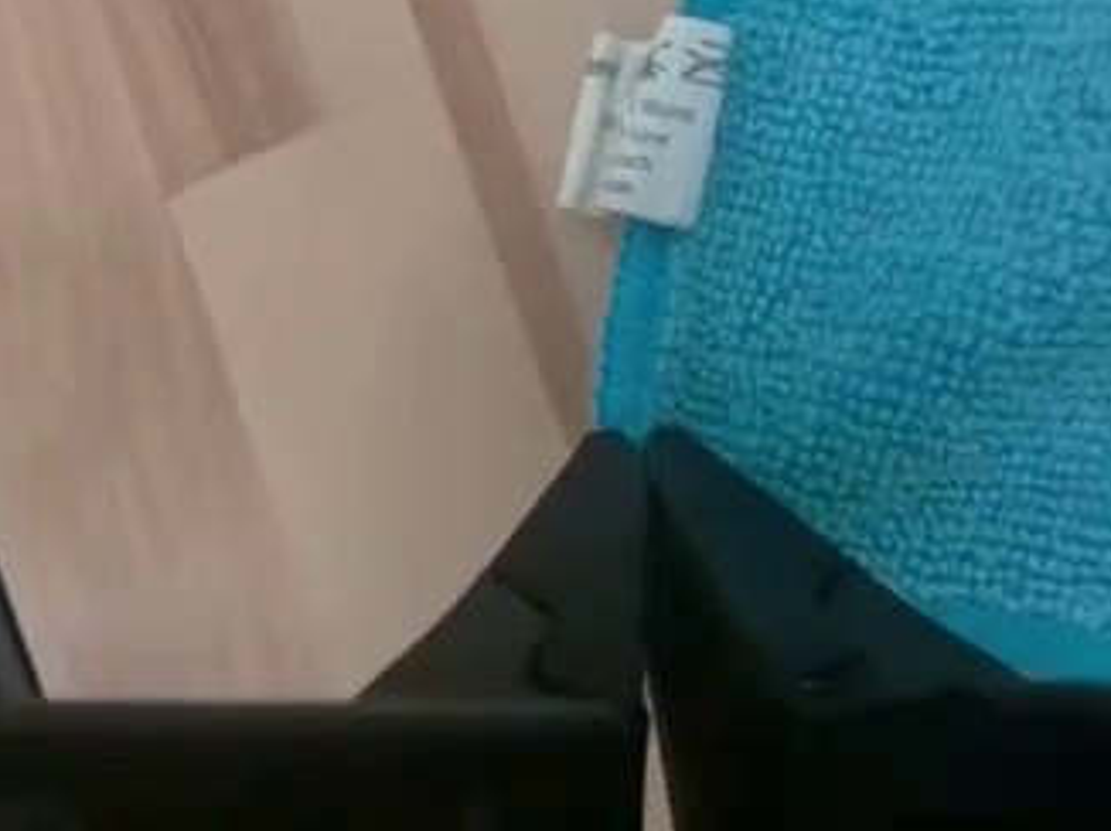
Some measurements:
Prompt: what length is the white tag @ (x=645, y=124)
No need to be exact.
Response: 2 cm

